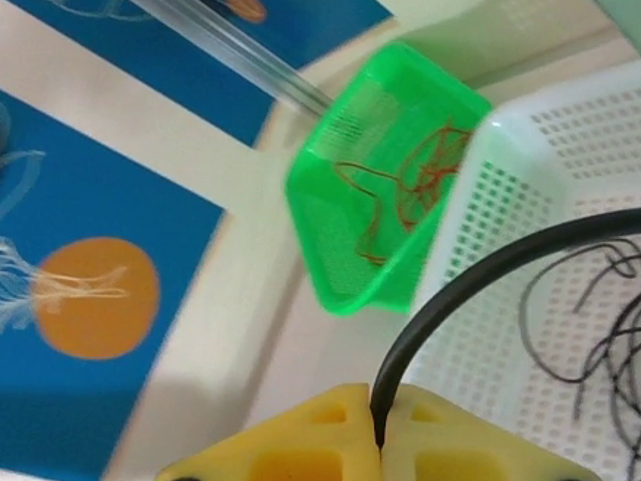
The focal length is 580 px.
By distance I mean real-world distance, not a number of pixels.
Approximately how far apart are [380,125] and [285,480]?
0.794 metres

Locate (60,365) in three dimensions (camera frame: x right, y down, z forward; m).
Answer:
(-0.328, 0.158, 0.768)

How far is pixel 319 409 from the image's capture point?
0.275ft

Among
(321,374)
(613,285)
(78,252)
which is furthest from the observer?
(78,252)

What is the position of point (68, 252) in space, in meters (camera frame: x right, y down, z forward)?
(-0.326, 0.015, 0.778)

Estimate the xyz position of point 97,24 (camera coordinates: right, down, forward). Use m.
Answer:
(-0.307, -0.300, 0.807)

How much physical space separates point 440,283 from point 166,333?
1.639ft

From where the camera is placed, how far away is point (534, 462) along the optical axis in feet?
0.221

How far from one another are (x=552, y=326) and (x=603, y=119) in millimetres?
172

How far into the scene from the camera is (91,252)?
792 millimetres

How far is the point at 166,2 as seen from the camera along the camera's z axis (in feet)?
2.733

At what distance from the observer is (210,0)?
838 millimetres

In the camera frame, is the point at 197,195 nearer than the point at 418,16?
No

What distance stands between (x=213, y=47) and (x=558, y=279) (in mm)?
636

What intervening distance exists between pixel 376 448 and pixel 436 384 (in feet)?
1.306

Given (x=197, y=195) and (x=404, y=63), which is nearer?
(x=404, y=63)

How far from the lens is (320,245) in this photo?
702 millimetres

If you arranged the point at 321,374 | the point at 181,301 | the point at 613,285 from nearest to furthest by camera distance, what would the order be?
the point at 613,285
the point at 321,374
the point at 181,301

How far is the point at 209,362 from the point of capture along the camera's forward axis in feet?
2.856

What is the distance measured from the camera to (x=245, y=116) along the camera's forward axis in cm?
92.0

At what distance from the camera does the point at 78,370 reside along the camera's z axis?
2.551 ft

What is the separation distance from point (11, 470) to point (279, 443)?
2.605 ft

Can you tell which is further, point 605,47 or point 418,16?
point 418,16
